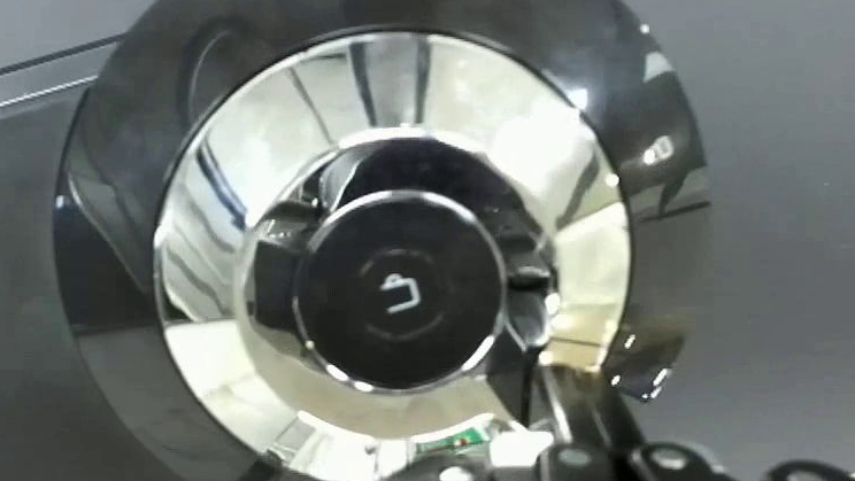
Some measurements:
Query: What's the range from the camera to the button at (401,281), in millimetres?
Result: 165 millimetres
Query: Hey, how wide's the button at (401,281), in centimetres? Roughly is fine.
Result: 4 centimetres
